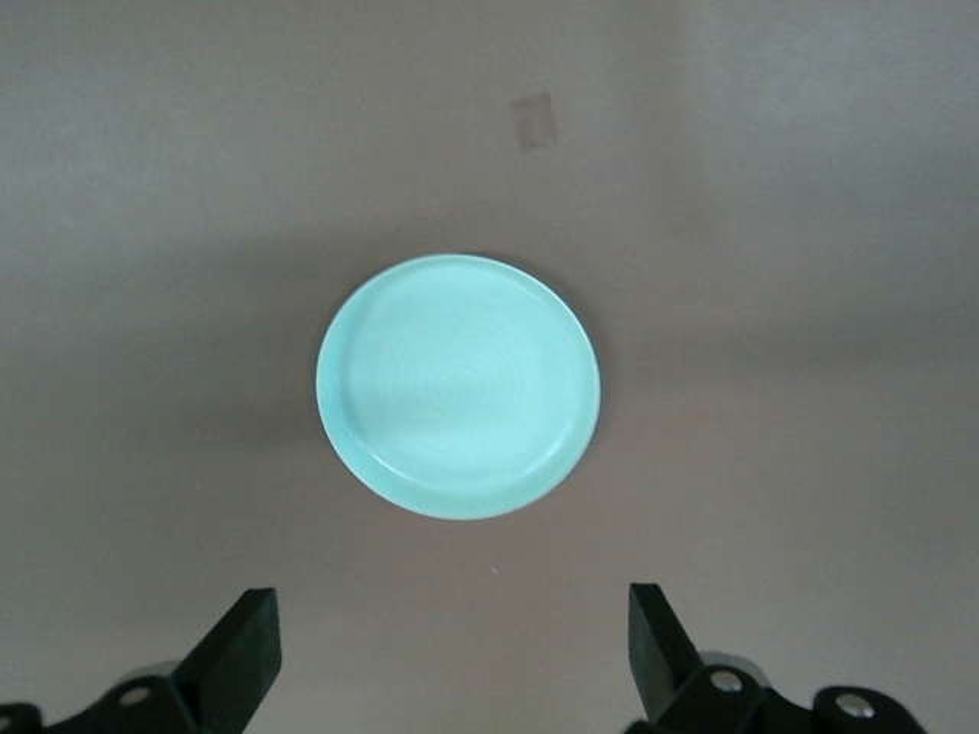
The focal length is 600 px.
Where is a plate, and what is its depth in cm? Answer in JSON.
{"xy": [456, 367], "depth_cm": 39.7}
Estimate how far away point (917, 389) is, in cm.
39.8
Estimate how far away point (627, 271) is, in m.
0.374
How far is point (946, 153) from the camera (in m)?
0.348
